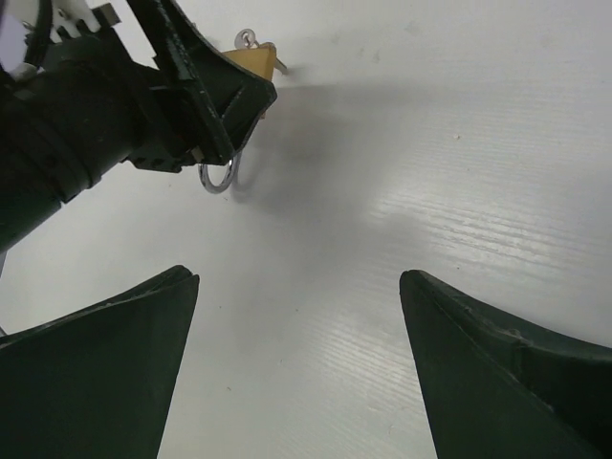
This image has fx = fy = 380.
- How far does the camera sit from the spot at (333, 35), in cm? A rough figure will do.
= 31
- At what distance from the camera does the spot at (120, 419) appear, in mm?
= 89
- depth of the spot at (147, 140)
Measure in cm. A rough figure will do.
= 21
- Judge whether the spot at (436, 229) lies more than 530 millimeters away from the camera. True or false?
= False.
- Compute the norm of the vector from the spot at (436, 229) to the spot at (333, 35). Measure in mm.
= 187
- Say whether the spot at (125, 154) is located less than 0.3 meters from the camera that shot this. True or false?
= True.
